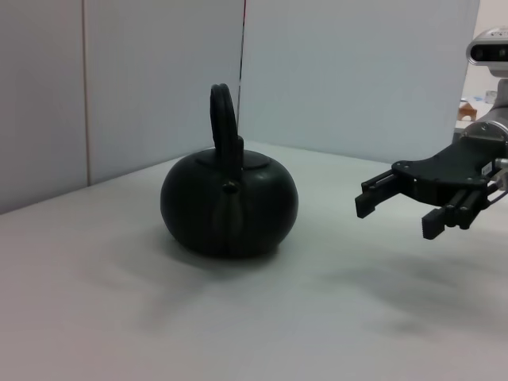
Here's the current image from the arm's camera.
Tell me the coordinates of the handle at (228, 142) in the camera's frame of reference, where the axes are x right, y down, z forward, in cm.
(-1.7, -4.2, 40.6)
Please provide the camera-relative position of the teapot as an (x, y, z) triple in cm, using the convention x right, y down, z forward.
(-1.5, 0.5, 40.6)
